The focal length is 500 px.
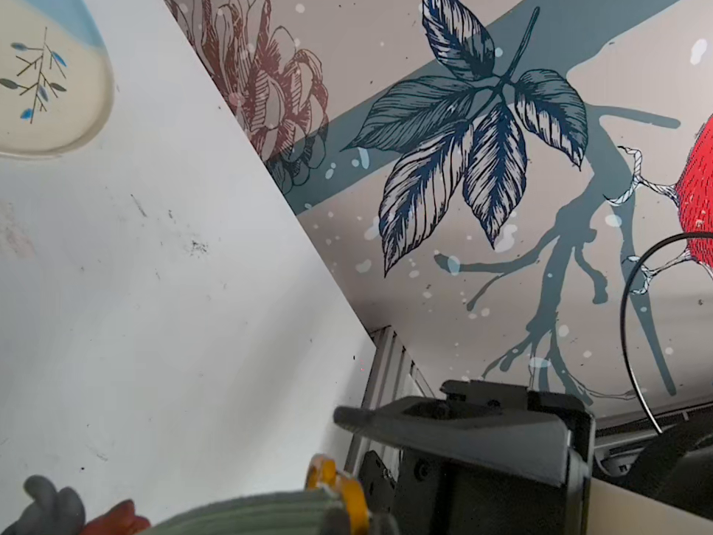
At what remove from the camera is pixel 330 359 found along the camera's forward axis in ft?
1.998

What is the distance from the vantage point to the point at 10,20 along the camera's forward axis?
0.367 meters

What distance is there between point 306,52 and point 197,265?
0.313m

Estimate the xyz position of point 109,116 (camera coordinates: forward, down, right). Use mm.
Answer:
(413, -119, -206)

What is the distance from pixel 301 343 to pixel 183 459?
206 mm

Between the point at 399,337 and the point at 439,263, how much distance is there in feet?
0.478

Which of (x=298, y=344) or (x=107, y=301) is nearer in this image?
(x=107, y=301)

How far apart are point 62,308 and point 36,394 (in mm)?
57

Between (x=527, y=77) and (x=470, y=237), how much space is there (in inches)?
8.25

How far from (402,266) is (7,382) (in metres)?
0.527

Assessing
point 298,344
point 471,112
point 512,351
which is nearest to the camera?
point 298,344

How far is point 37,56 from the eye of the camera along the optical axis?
0.377m

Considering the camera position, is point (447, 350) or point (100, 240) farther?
point (447, 350)

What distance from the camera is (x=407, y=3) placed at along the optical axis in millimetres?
573

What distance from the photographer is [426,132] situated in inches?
25.17

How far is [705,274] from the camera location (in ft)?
2.110

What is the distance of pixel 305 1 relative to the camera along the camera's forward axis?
23.51 inches

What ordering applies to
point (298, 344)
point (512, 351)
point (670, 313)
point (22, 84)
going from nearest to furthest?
1. point (22, 84)
2. point (298, 344)
3. point (670, 313)
4. point (512, 351)

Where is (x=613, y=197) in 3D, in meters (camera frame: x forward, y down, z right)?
(0.625, -0.084, 0.327)

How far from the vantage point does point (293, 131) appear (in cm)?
68.0

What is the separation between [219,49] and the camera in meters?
0.650

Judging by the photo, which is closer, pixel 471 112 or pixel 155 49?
pixel 155 49

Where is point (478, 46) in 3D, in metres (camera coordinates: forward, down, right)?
(0.577, -0.244, 0.145)
